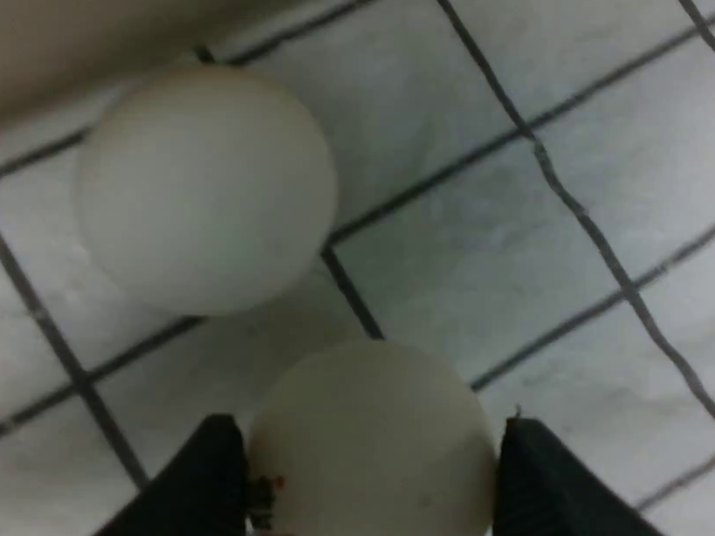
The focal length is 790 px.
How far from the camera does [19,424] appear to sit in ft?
0.416

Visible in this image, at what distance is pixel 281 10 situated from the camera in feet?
0.482

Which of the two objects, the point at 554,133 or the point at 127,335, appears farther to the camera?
the point at 554,133

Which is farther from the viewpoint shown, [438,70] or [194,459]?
[438,70]

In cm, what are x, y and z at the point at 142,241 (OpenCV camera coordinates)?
(-3.3, -0.4, 12.2)

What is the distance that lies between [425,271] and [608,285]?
0.123ft

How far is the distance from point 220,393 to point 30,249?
0.130 feet

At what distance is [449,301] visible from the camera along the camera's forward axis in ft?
0.479

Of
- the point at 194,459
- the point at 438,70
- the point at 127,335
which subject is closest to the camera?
the point at 194,459

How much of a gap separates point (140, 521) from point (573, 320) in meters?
0.094

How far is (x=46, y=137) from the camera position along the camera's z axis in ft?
0.444

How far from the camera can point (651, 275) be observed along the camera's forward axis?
157 mm

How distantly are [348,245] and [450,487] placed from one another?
52mm

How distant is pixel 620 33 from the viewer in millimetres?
165

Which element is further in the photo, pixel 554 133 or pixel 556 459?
pixel 554 133

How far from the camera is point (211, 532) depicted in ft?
0.309

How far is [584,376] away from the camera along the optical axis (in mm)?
150

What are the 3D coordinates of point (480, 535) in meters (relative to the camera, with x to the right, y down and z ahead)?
(0.017, 0.038, 0.110)

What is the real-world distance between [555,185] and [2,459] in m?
0.110

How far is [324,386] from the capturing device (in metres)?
0.112

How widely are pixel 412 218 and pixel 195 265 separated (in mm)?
44

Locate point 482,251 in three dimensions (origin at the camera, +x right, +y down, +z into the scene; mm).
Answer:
(24, -3, 149)

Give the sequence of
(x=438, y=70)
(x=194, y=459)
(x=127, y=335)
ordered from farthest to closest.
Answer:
1. (x=438, y=70)
2. (x=127, y=335)
3. (x=194, y=459)
